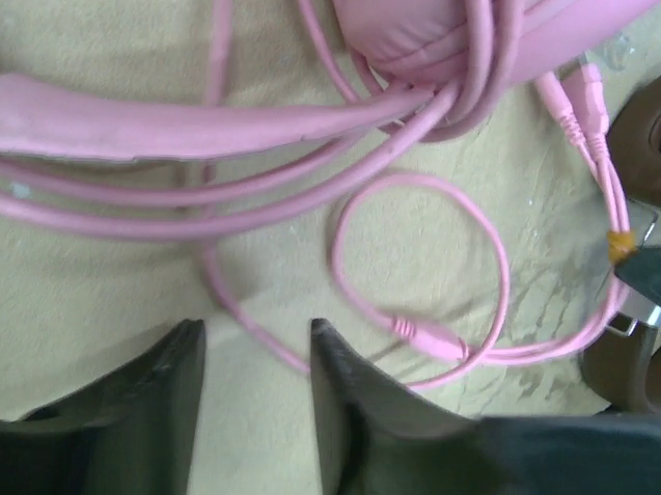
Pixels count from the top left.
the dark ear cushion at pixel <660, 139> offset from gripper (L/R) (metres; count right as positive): +0.20
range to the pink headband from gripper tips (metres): 0.10
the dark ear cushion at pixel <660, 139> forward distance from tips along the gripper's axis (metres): 0.11
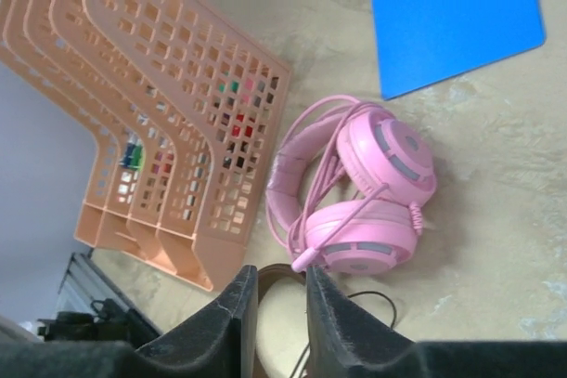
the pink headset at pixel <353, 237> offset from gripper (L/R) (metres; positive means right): +0.06
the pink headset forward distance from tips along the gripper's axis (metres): 0.12
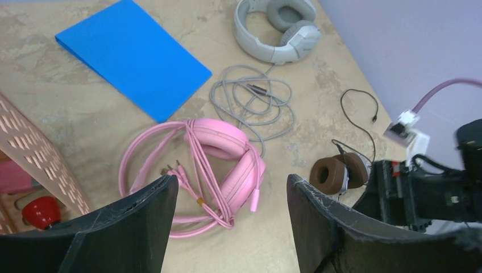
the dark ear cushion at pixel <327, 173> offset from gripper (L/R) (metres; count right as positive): +0.17
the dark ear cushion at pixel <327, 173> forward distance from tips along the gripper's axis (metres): 0.20
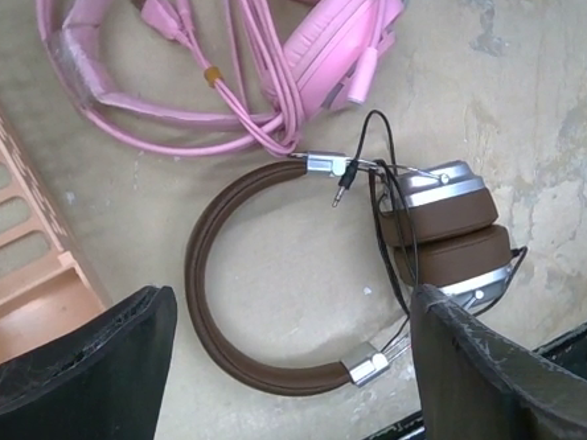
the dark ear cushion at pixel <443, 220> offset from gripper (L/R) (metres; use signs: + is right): +0.08
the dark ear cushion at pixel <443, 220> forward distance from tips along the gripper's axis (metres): 0.15
